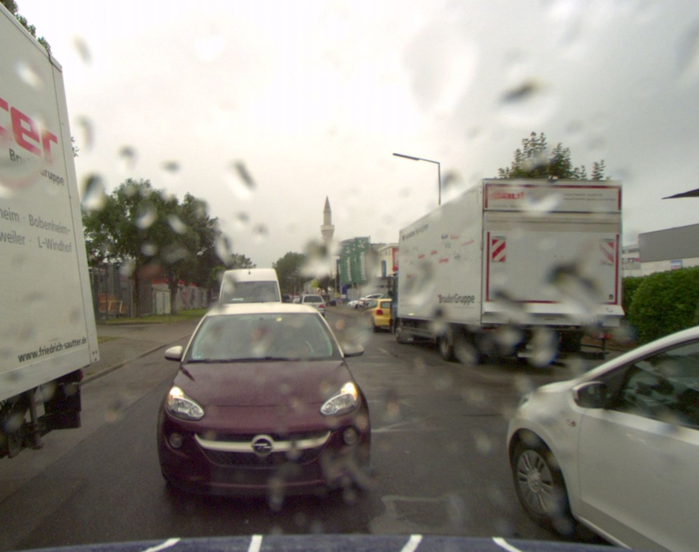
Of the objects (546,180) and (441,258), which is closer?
(441,258)

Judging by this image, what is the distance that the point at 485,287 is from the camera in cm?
931

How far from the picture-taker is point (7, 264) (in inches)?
107

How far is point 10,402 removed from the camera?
251 cm

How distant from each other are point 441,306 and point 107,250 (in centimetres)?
2566

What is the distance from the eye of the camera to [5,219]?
278cm

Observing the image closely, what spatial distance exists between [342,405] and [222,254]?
37557mm

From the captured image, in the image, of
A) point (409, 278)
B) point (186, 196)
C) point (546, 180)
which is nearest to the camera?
point (409, 278)

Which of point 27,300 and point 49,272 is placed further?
point 49,272

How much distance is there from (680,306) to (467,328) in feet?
18.9

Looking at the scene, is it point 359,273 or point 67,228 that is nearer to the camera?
point 67,228

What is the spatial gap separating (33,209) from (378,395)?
604 centimetres

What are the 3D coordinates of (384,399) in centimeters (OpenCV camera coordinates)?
(49, 195, 755)

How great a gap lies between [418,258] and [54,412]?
11.0 m

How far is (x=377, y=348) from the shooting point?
15088mm

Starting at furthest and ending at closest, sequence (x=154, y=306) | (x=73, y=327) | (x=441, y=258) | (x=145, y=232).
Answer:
(x=154, y=306), (x=145, y=232), (x=441, y=258), (x=73, y=327)

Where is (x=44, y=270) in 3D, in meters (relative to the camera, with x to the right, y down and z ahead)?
(-2.27, -0.05, 3.15)

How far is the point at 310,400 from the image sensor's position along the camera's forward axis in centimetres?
366

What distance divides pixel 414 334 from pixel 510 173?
9.84 m

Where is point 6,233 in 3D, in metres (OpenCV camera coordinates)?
(-2.25, -0.29, 2.73)

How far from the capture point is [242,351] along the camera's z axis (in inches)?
211

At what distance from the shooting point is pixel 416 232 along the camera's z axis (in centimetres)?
1357

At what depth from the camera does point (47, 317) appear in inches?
122
